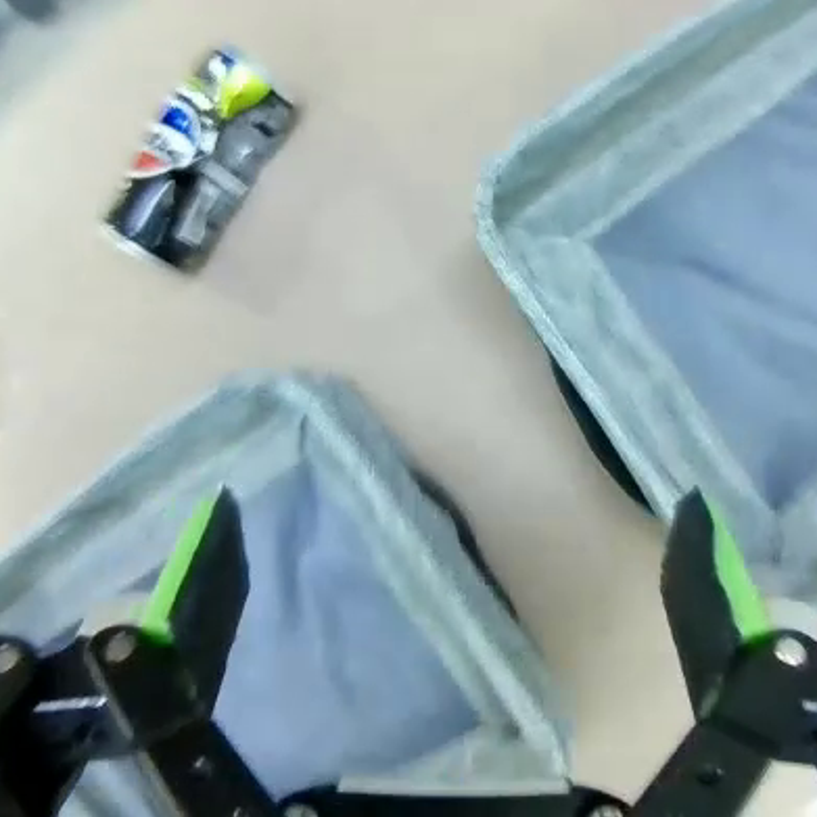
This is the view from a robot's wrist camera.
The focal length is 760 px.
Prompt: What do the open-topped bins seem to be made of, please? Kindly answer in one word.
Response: Fabric

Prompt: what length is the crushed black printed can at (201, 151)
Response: 10.2 centimeters

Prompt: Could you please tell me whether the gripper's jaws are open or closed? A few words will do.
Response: They are open

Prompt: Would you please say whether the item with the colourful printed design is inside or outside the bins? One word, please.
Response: Outside

